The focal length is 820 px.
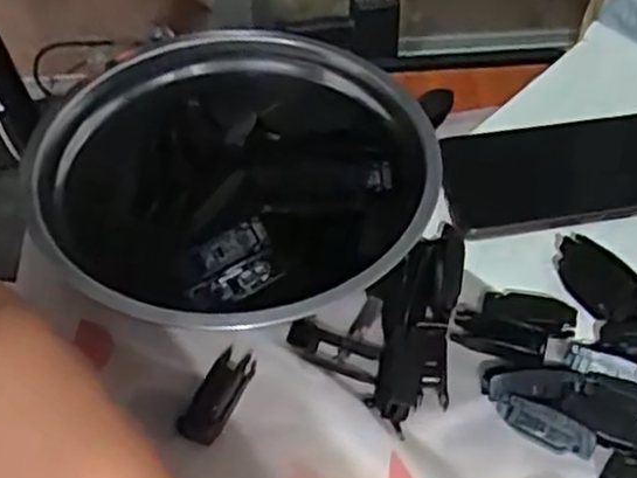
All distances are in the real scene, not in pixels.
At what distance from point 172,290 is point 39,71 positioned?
3.513 feet

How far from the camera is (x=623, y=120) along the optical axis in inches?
19.66

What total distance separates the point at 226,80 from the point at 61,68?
3.134 feet

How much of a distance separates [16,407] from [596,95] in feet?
1.23

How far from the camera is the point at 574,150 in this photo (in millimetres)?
504

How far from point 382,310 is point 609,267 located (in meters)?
0.12

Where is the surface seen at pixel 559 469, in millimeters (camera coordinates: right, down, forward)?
(115, 110, 374)

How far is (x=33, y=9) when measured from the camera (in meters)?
1.83

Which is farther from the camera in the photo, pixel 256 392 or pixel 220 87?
pixel 220 87

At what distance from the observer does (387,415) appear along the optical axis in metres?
0.39

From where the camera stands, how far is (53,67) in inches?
53.87

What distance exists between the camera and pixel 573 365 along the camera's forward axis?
39.3 cm

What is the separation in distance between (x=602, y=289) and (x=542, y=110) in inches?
5.28

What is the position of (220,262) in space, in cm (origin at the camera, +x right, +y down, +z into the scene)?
(-4.7, 1.2, 41.2)

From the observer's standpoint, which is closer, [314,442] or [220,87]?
[314,442]

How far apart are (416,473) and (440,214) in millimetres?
161

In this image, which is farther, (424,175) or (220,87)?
(220,87)

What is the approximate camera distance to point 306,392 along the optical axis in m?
0.40

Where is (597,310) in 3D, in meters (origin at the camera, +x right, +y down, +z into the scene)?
(0.147, 0.038, 0.413)

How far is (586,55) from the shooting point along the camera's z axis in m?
0.52

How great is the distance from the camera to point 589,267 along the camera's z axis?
1.401ft
